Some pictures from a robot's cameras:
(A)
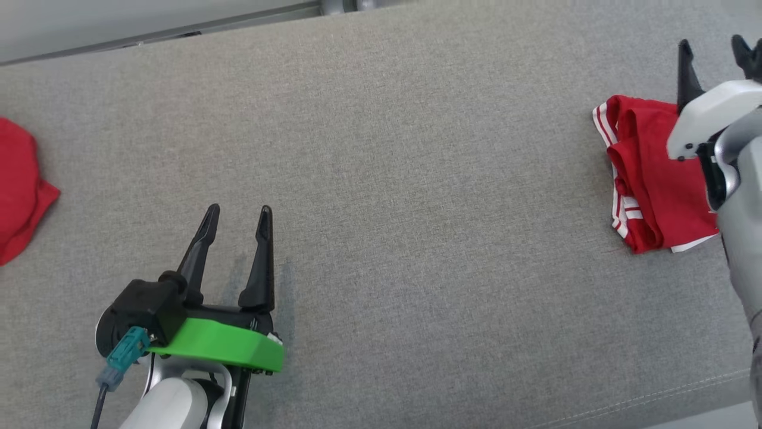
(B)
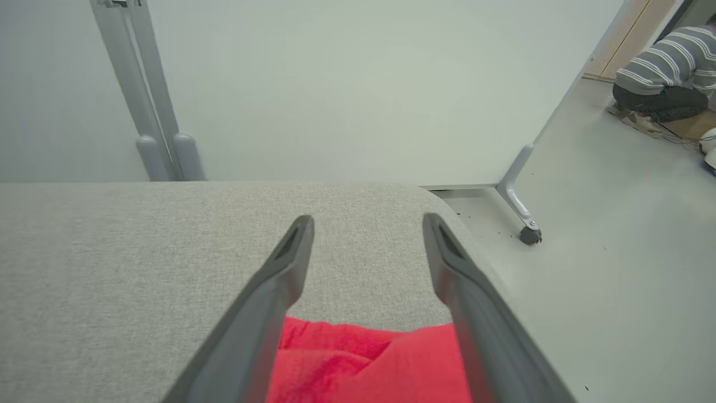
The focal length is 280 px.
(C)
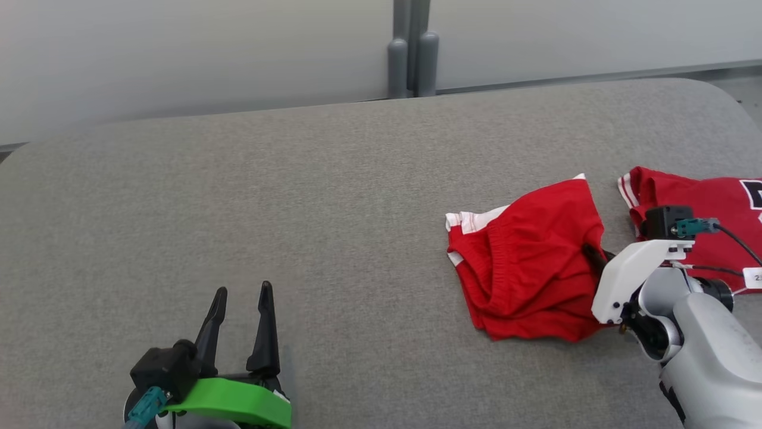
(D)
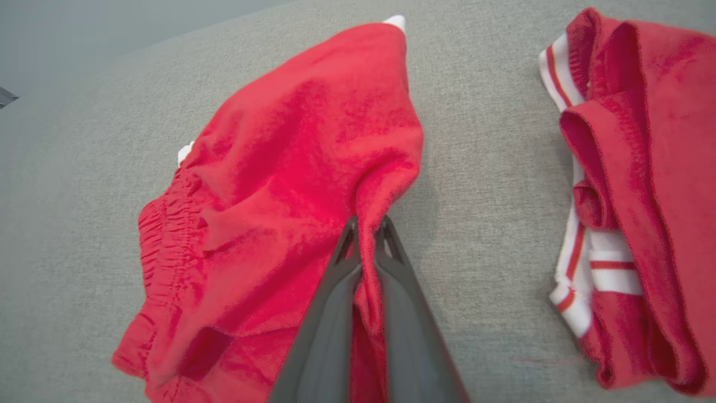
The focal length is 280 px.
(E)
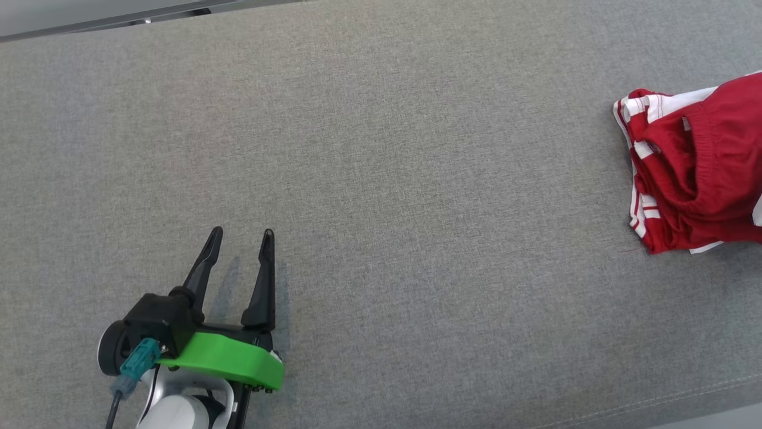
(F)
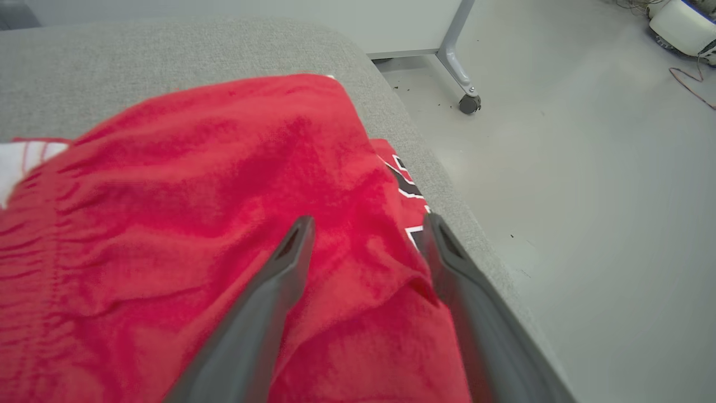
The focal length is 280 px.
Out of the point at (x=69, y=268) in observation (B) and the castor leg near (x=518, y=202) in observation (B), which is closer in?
point at (x=69, y=268) in observation (B)
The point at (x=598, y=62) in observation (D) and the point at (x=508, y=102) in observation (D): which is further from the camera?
point at (x=508, y=102) in observation (D)
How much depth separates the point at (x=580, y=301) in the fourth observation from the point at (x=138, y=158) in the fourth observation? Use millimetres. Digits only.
109
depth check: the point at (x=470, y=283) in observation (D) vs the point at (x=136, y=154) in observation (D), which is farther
point at (x=136, y=154) in observation (D)
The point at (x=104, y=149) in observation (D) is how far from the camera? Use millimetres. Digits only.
238
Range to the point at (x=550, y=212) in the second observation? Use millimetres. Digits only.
1019
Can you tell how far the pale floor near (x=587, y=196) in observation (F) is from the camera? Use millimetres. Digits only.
817
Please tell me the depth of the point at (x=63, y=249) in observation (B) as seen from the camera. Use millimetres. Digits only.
208
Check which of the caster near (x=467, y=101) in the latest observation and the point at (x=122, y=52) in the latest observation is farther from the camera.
caster near (x=467, y=101) in the latest observation
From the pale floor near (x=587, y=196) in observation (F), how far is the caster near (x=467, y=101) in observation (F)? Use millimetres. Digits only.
461
